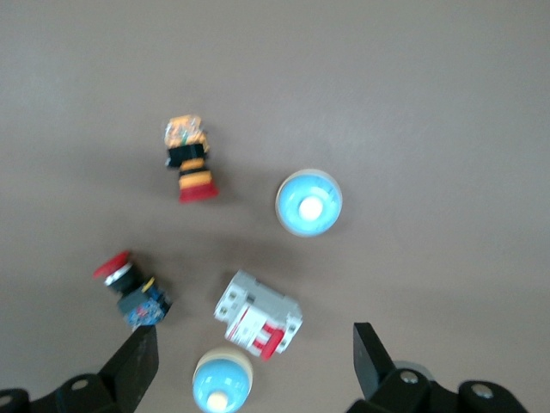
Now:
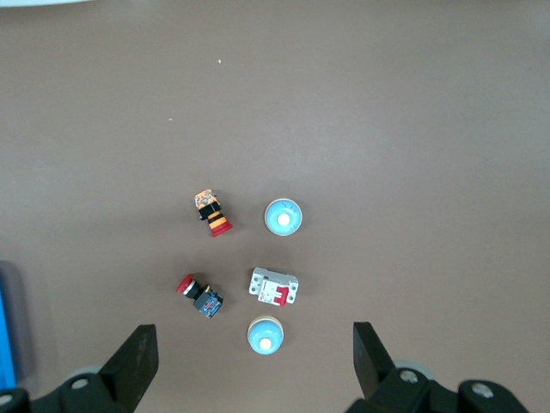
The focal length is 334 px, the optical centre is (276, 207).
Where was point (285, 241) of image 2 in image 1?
[299, 244]
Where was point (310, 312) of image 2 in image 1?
[303, 365]
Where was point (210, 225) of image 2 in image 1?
[180, 181]
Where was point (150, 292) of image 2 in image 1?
[56, 260]
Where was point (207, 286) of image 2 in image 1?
[150, 277]
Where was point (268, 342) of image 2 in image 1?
[223, 399]
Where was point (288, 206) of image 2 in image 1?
[325, 188]
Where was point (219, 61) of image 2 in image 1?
out of view
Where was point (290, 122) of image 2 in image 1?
[371, 45]
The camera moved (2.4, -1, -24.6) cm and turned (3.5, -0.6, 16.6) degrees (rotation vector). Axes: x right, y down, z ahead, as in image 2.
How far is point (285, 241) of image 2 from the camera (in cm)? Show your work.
Same point in image 1: (299, 244)
Lens distortion: small
Without the rotation = (299, 244) rotated by (-3.5, 0.6, -16.6) degrees = (315, 256)
Shift in x = 315 − 285 = 30 px
Pixels from centre = 315 − 276 = 39 px
Depth = (focal length × move right − pixels from centre × move ahead) ÷ shift = (334 × 2.4 − 39 × (-24.6)) ÷ 30 = (801.6 − (-959.4)) ÷ 30 = 1761 ÷ 30 = 58.7 cm
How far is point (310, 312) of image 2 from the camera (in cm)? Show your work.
Same point in image 1: (303, 365)
Lens distortion: small
Without the rotation = (303, 365) rotated by (-3.5, 0.6, -16.6) degrees = (356, 375)
Shift in y = 375 − 312 = 63 px
Pixels from centre = 375 − 207 = 168 px
Depth = (focal length × move down − pixels from centre × move ahead) ÷ shift = (334 × (-1) − 168 × (-24.6)) ÷ 63 = (-334 − (-4132.8)) ÷ 63 = 3798.8 ÷ 63 = 60.3 cm
